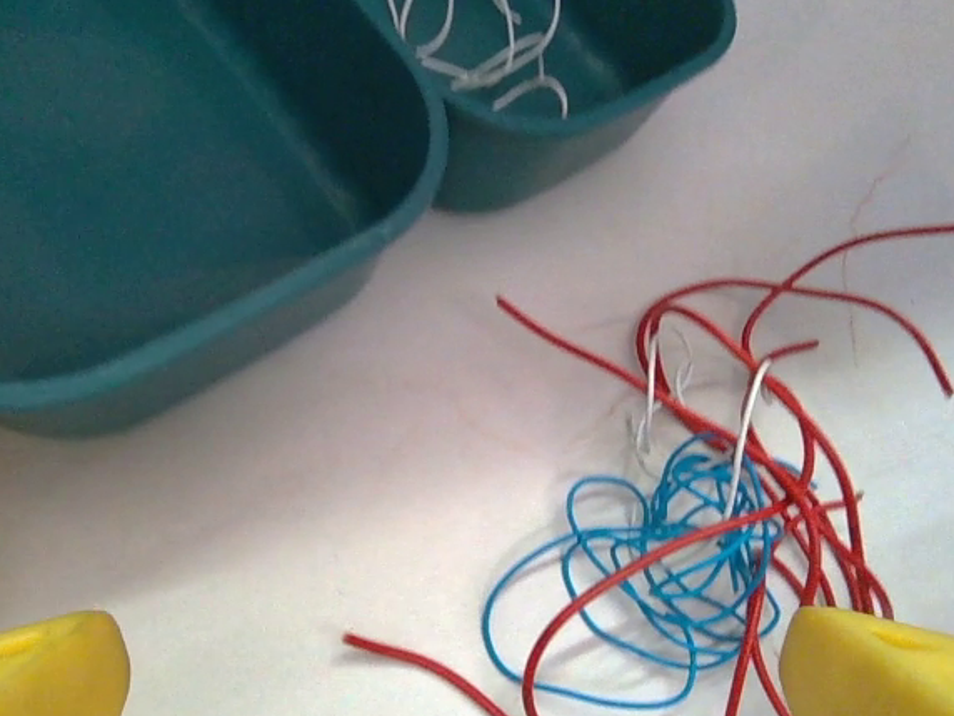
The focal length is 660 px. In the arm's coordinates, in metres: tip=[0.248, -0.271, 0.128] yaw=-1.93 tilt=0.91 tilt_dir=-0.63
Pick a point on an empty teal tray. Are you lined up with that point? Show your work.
Empty teal tray: at (157, 167)
Going straight down, the gripper lands at: (330, 667)
Gap right in the picture: about -0.073 m
Gap up in the picture: about 0.162 m
Picture right, in the arm's axes = (cos(yaw), sin(yaw)) = (cos(-1.93), sin(-1.93)) = (-0.352, -0.936)
Picture up, in the arm's axes = (-sin(yaw), cos(yaw)) = (0.936, -0.352)
Move = gap right * picture right + gap up * picture up = -0.073 * (-0.352, -0.936) + 0.162 * (0.936, -0.352) = (0.177, 0.011) m
New position = tip + move = (0.248, -0.271) + (0.177, 0.011) = (0.425, -0.260) m
Length of the move = sqrt(0.177^2 + 0.011^2) = 0.177 m
Lined up (within 0.02 m)? 0.177 >= 0.02, so no
